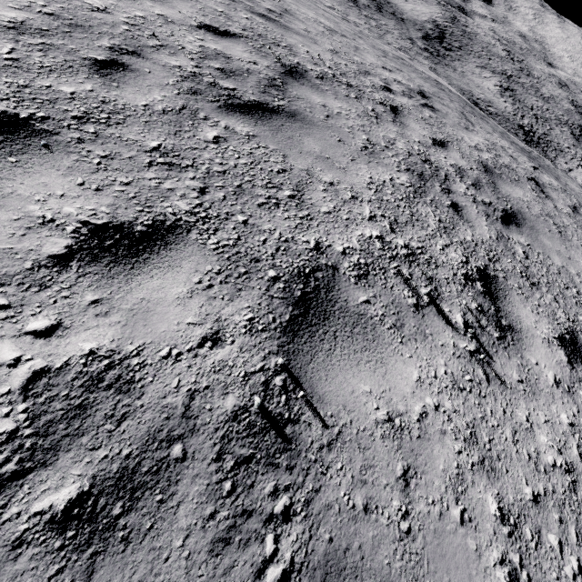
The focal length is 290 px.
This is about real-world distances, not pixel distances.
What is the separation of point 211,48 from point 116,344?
4.01 meters

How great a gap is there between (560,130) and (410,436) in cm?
8899

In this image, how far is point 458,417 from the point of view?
73.5 inches

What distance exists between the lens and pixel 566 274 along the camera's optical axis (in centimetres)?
411

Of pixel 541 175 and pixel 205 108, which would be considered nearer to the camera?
pixel 205 108

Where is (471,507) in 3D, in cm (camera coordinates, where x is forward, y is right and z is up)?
(156, 97, -116)

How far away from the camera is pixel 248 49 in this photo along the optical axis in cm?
415

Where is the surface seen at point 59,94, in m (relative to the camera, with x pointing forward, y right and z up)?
(2.10, -1.67, 1.42)

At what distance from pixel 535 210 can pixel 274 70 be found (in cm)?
517

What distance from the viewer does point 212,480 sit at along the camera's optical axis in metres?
1.18

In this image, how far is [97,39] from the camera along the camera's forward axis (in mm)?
2711

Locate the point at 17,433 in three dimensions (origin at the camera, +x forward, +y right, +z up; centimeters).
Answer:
(104, -98, -51)

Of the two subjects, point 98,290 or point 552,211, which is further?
point 552,211

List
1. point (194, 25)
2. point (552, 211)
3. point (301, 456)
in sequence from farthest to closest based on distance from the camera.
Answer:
point (552, 211) → point (194, 25) → point (301, 456)

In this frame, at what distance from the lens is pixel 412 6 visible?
67812mm

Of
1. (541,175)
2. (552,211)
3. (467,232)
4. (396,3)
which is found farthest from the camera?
(396,3)

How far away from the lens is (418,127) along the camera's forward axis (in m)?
5.45

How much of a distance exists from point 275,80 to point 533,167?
8.12 metres

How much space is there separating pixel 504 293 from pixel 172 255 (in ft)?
10.6

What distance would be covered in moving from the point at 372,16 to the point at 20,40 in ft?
211

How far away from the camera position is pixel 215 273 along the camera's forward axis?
1.76 metres

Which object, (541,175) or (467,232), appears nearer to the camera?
(467,232)

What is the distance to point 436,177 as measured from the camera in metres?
4.27
